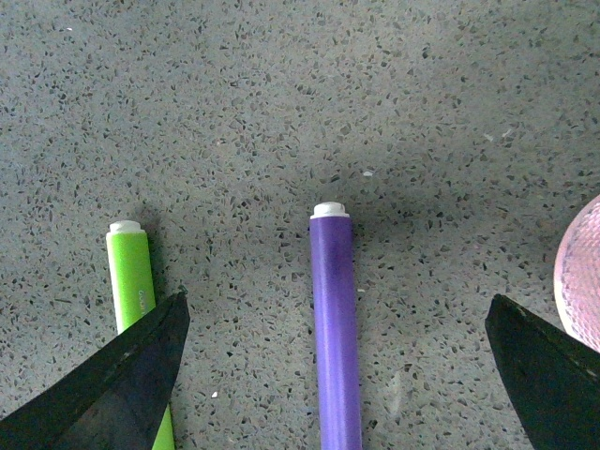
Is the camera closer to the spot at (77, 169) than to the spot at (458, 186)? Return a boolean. False
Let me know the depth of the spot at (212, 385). 146 millimetres.
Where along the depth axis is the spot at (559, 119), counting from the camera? 137 millimetres.
